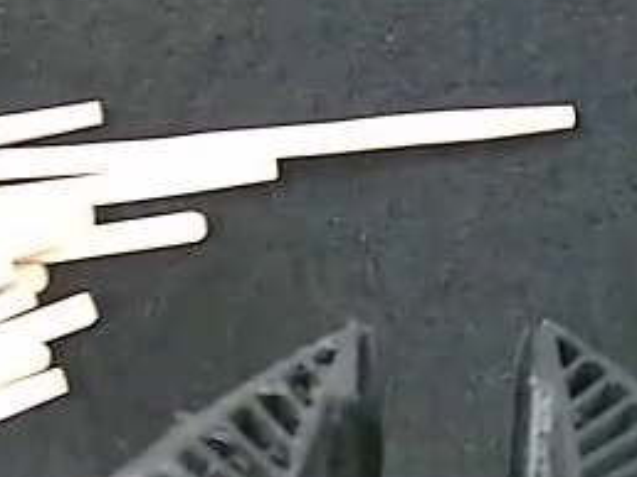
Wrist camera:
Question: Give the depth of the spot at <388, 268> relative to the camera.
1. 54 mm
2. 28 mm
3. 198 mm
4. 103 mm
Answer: 3.

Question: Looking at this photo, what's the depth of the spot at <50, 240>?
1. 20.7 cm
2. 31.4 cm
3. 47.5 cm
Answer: 1.

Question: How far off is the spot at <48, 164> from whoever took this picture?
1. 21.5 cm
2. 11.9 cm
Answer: 1.

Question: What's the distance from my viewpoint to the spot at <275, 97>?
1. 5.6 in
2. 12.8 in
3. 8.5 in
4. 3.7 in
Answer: 3.

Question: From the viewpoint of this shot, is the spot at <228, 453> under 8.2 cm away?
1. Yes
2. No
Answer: 2.

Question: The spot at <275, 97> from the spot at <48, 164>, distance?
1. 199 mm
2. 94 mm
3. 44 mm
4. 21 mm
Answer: 3.

